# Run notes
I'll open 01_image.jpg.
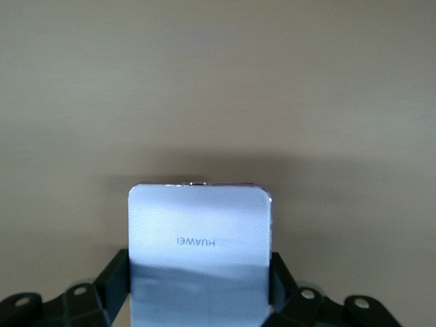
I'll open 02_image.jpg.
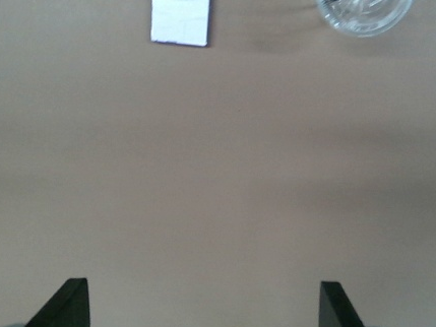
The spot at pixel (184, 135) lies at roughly 57.6 cm from the camera.
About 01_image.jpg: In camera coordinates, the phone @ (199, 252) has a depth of 13.4 cm.
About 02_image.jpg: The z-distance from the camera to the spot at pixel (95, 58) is 55.0 cm.
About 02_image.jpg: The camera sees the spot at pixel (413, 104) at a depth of 53.9 cm.
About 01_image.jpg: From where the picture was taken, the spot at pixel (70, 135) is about 16.9 cm away.
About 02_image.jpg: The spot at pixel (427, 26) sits 50.7 cm from the camera.
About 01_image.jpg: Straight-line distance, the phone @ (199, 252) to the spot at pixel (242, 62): 12.1 cm.
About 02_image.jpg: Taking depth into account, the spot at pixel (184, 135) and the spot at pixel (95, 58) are 16.5 cm apart.
